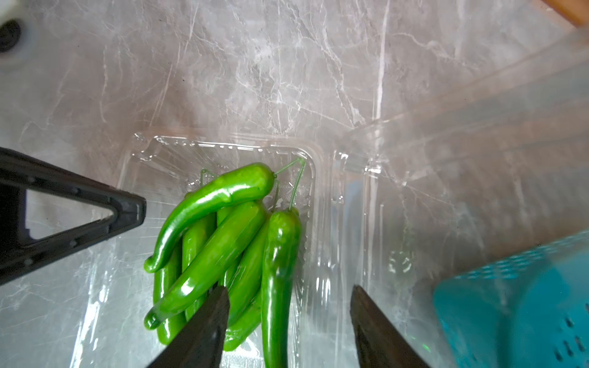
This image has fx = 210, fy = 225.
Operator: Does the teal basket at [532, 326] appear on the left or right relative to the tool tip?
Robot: right
